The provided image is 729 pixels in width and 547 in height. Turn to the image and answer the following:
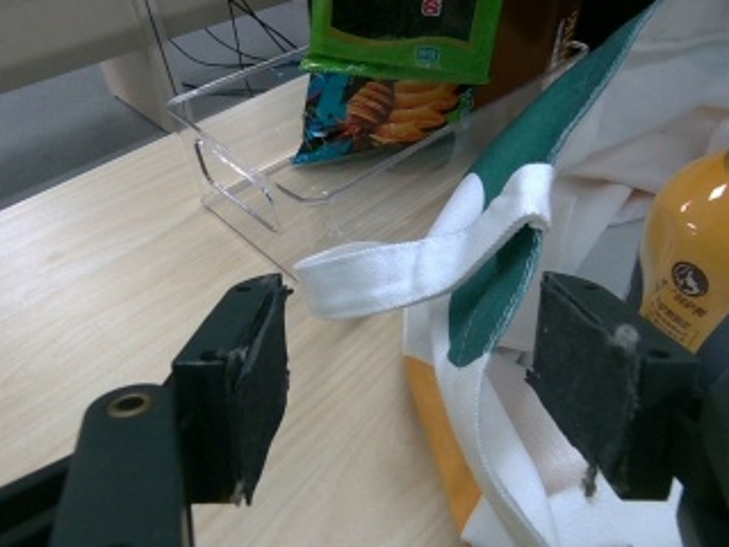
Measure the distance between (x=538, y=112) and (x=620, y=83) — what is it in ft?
0.301

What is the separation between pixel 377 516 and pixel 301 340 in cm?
10.2

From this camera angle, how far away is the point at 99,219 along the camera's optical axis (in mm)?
360

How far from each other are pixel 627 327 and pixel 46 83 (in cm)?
253.3

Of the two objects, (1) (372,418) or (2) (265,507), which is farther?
(1) (372,418)

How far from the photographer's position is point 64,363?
0.891 feet

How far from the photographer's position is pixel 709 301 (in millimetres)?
139

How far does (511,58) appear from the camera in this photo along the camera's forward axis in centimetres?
32.9

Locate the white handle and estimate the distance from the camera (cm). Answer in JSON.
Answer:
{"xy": [427, 258], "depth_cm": 16.3}

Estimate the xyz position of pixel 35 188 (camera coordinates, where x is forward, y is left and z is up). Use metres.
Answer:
(1.537, 1.018, 0.264)

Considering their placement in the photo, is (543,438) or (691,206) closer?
(691,206)

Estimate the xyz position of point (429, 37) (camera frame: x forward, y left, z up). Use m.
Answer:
(0.287, -0.038, 0.138)

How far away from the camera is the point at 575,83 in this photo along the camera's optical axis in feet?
0.634

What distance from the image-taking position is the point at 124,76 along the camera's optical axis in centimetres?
174.6

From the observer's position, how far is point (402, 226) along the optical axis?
329 mm

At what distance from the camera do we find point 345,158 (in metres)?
0.384

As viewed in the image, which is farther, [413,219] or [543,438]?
[413,219]

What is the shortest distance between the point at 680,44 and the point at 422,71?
5.35 inches
